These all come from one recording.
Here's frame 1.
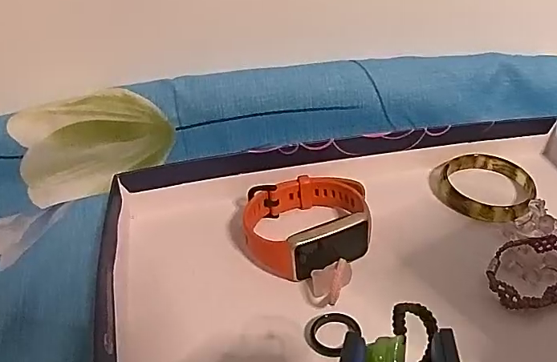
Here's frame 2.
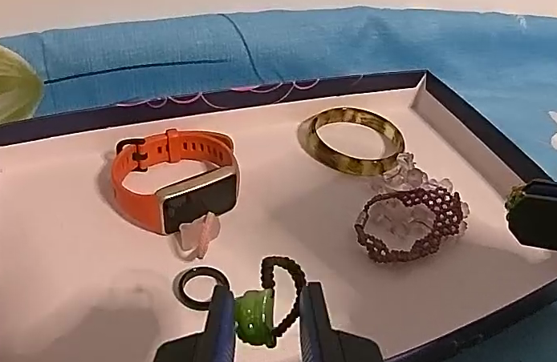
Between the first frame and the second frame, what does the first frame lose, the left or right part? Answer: right
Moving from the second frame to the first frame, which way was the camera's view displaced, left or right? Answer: left
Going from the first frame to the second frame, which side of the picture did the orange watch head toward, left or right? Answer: left
